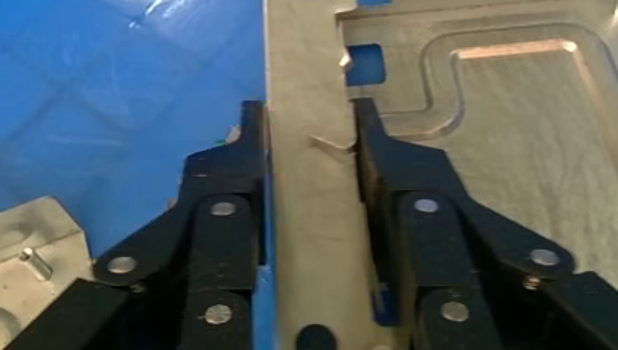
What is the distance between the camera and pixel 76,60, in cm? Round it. 20cm, roughly.
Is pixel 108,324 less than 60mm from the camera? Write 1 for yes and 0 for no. 0
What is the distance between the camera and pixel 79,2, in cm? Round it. 21cm, roughly.
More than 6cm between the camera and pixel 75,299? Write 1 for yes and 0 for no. 1
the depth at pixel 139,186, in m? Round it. I'd say 0.18m.
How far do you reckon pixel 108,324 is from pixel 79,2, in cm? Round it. About 15cm, straight-line.
